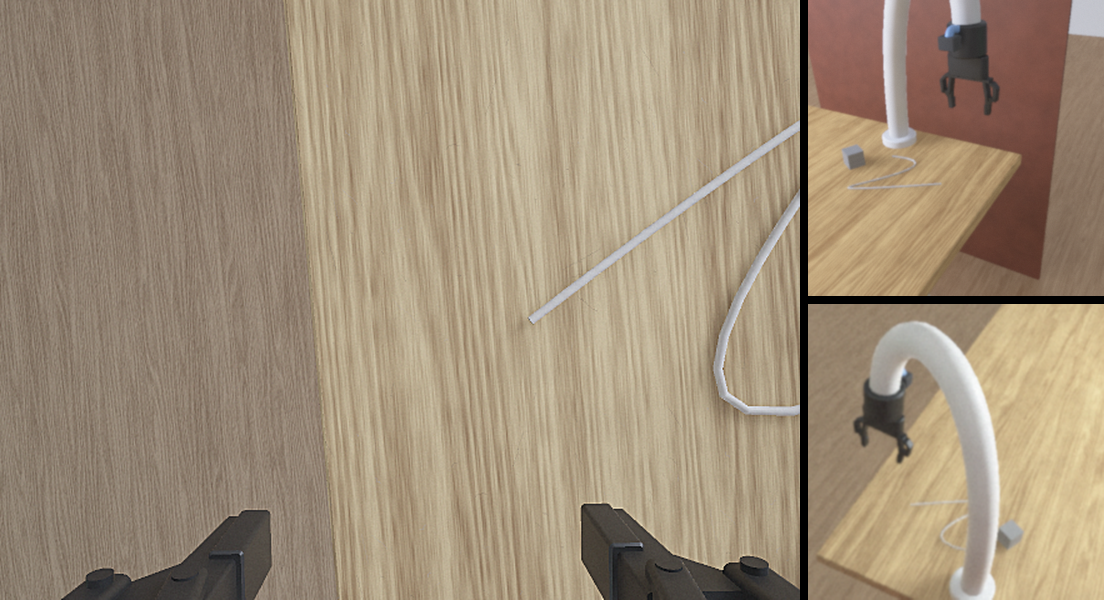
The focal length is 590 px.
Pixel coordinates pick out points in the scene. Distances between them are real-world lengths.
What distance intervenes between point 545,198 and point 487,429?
0.126 metres

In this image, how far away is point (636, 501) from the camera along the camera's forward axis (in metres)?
0.311

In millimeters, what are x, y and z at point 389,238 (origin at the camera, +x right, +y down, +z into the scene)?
(-5, -33, 313)

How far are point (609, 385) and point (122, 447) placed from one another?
1.042m

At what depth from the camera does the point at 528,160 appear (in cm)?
30.8

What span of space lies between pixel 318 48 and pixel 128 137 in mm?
914

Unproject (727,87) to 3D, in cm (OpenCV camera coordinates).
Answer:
(16.9, -11.0, 30.0)

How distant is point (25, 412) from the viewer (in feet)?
3.680

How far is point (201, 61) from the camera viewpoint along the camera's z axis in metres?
1.078

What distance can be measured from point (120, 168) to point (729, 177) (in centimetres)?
106.0

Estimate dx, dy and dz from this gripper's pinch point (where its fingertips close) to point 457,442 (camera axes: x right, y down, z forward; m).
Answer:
(0.025, 0.022, 0.178)

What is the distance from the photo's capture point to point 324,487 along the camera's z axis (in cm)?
109.4

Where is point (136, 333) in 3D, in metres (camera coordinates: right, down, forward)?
(-0.483, 0.061, 1.104)

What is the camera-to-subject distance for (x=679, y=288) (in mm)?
305

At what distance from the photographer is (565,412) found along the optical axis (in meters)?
0.311

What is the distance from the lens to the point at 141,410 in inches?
43.66

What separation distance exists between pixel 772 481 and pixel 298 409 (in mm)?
879

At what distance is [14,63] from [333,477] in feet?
3.773

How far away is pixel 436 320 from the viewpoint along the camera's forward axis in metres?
0.314
